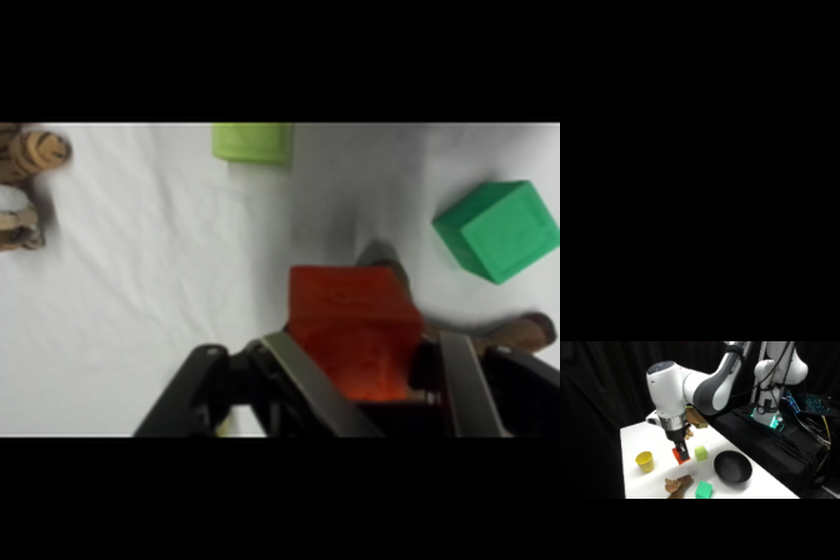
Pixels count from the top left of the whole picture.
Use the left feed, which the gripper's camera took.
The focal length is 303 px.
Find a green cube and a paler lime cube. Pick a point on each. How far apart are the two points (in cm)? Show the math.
Green cube: pixel (498, 231), depth ≈ 21.9 cm
Paler lime cube: pixel (253, 141), depth ≈ 21.1 cm
Gap across the image ≈ 18.7 cm
Depth gap = 21.9 - 21.1 = 0.8 cm
Straight-line distance = √(gap across the image² + depth gap²) = √(18.7² + 0.8²) = 18.7 cm
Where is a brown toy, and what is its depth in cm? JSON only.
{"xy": [41, 151], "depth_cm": 24.4}
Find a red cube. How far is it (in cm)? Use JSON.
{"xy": [353, 328], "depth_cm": 12.1}
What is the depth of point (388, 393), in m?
0.128
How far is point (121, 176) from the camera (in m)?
0.270
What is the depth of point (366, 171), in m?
0.259
